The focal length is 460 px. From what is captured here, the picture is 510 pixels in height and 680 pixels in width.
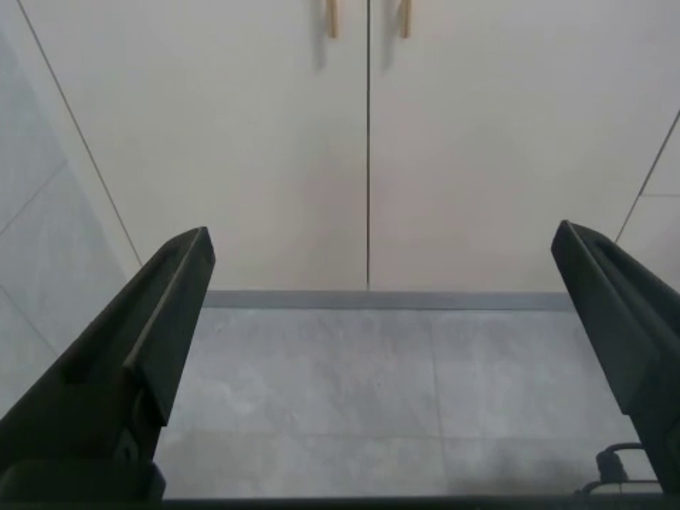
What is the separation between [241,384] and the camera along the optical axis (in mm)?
887

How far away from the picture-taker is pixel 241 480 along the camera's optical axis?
2.469ft

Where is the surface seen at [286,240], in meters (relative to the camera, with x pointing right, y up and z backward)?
(-0.091, 0.026, -0.797)

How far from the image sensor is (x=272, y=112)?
633 millimetres

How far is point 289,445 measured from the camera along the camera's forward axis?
79.4 centimetres

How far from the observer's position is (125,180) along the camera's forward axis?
71.6cm

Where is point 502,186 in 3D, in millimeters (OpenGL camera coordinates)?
(250, 106, -706)

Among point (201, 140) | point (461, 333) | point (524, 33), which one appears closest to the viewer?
point (524, 33)

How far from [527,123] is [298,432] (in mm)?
622

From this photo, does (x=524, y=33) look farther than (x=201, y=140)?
No

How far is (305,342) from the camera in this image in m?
0.95

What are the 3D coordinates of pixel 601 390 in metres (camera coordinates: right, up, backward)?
(0.488, -0.253, -0.841)

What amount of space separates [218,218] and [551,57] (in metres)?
0.54

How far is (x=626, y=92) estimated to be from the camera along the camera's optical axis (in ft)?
1.95

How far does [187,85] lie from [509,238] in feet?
1.81

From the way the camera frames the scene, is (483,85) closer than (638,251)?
Yes

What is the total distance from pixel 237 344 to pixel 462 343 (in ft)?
1.51

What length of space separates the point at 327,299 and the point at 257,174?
376 millimetres

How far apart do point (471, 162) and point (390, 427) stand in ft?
1.55

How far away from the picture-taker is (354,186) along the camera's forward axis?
2.345 ft

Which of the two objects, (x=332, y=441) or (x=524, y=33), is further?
(x=332, y=441)

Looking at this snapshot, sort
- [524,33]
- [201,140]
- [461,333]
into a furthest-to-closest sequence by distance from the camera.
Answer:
[461,333], [201,140], [524,33]

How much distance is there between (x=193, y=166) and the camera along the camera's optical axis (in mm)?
696
